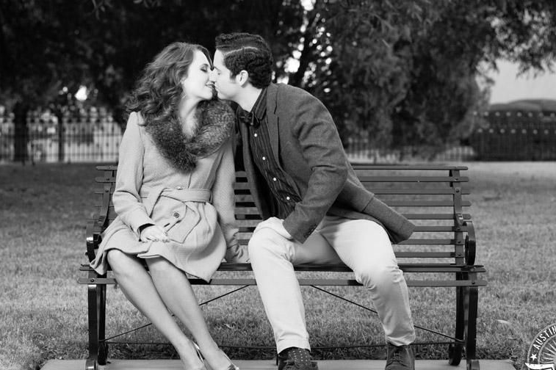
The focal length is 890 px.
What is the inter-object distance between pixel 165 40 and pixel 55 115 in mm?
11719

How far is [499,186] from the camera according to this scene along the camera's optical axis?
52.0 feet

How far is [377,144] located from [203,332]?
49.1 ft

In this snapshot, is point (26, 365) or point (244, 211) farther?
point (244, 211)

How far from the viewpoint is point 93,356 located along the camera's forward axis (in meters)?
3.93

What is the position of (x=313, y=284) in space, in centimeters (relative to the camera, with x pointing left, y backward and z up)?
(-16, -394, -44)

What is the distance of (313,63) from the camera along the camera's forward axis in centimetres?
1598

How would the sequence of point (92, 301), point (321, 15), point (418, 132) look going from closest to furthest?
point (92, 301) → point (321, 15) → point (418, 132)

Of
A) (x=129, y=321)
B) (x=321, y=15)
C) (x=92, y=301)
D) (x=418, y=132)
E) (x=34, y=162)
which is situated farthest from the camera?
(x=34, y=162)

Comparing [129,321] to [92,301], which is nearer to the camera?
[92,301]

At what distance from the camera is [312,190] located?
3902mm

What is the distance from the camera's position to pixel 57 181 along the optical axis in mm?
16703

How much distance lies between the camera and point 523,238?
28.9 feet

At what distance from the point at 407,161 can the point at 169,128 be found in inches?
906

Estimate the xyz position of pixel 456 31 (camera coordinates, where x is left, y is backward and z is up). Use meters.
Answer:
(-3.19, -15.90, 2.74)

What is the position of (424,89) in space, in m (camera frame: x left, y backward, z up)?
(-3.01, -18.24, 1.97)

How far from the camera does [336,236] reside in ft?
13.4

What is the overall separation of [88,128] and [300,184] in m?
22.8

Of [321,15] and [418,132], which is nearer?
[321,15]

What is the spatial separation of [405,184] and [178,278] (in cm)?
1274

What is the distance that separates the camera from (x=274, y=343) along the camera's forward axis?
4.67 metres

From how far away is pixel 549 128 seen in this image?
28234mm

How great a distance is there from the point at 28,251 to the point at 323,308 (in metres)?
3.37
